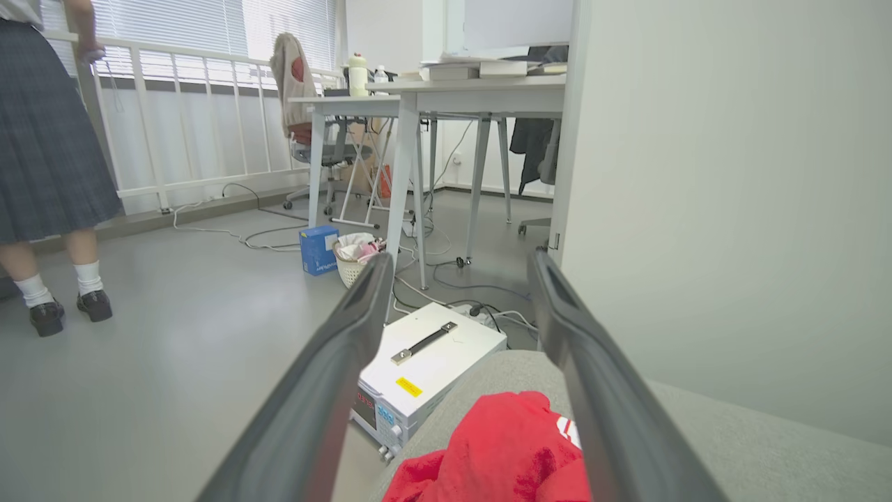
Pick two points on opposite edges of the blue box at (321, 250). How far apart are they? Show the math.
Physical span ≈ 21.1 cm
Endpoints: (318, 227), (324, 272)
Span in pixels = √((324 - 318)² + (272 - 227)²) = 45 px
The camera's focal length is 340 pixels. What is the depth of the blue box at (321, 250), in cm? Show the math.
Distance from the camera = focal length · physical span / span in pixels = 340 · 21.1 / 45 = 159.4 cm
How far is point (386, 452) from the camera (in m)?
0.73
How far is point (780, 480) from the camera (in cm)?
27.5
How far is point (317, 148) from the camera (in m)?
1.53
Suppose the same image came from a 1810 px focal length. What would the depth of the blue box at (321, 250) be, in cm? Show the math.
Distance from the camera = focal length · physical span / span in pixels = 1810 · 21.1 / 45 = 848.7 cm
